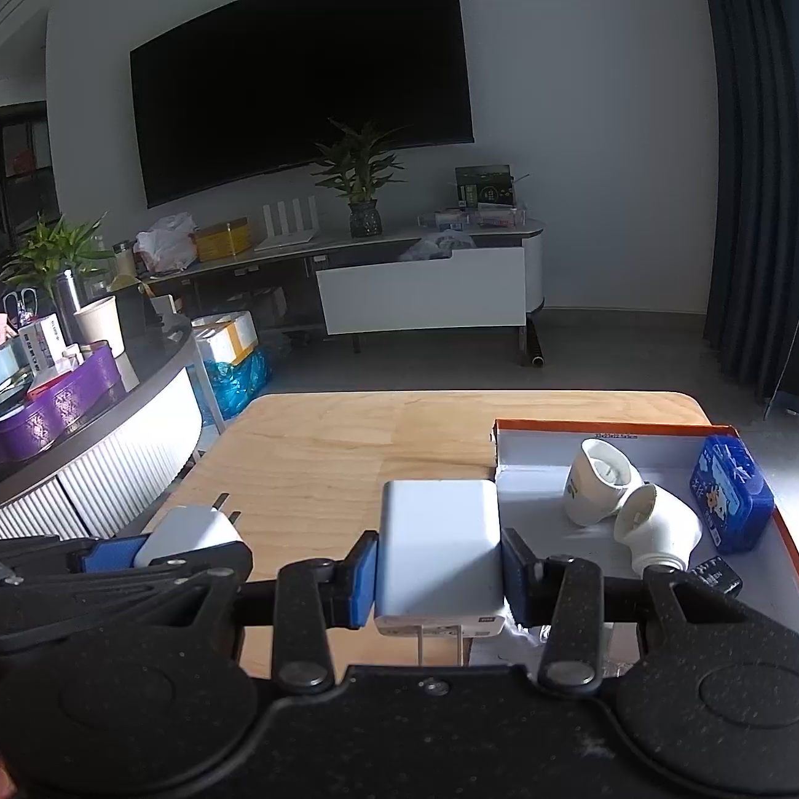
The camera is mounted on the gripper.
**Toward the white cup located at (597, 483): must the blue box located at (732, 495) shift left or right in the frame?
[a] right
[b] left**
b

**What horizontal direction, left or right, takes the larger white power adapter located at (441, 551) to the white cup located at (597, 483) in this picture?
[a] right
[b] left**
a

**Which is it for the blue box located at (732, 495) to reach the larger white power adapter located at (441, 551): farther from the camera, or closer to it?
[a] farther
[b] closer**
b

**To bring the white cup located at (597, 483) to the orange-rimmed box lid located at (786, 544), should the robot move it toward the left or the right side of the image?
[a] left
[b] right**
b

